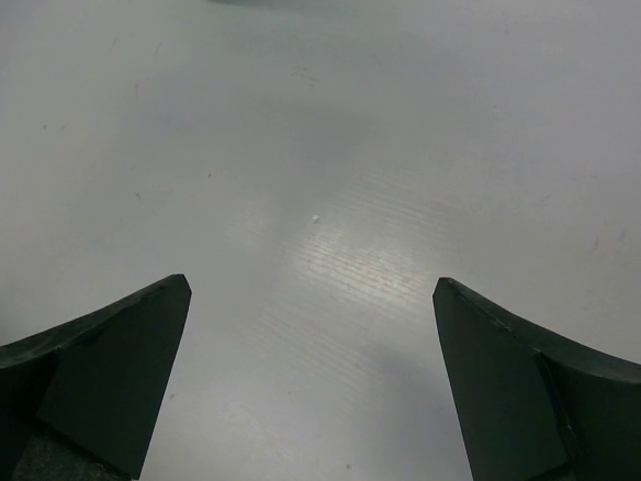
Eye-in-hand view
Query: Which is the closer of the two, the spot at <598, 20> or the spot at <194, 255>?
A) the spot at <194, 255>
B) the spot at <598, 20>
Result: B
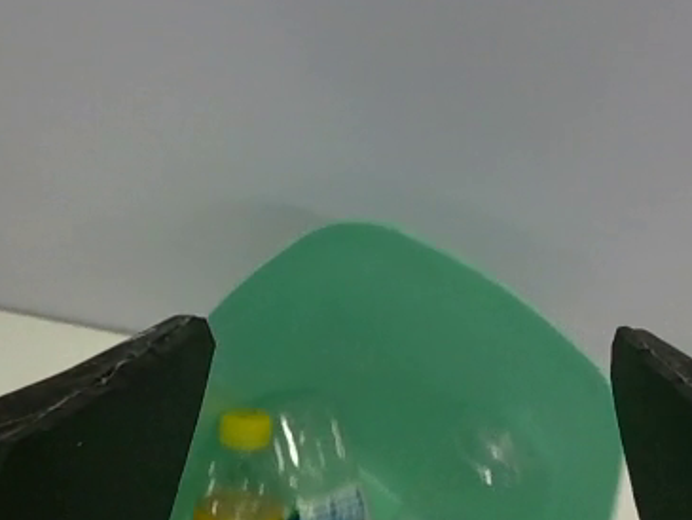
Query: Which is the closer of the two, the spot at <188, 122> or the spot at <675, 391>?
A) the spot at <188, 122>
B) the spot at <675, 391>
Result: B
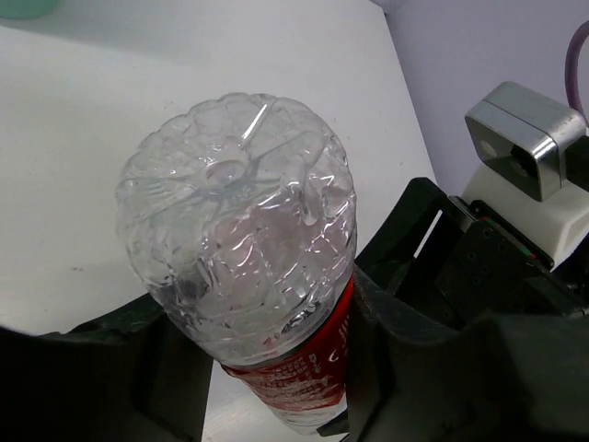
Query: Which is the closer of the two, the spot at <479, 292> or the spot at <16, 272>?
A) the spot at <16, 272>
B) the spot at <479, 292>
Result: B
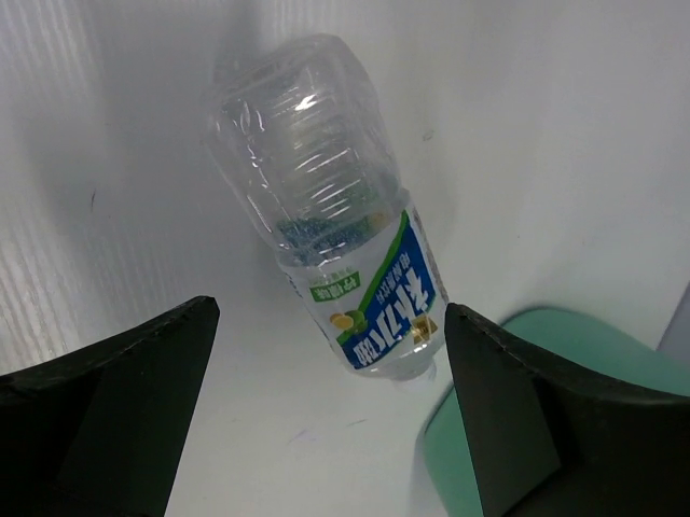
Query: Which is the closer of the two, the spot at <318, 460> or the spot at <4, 171>?
A) the spot at <318, 460>
B) the spot at <4, 171>
Result: B
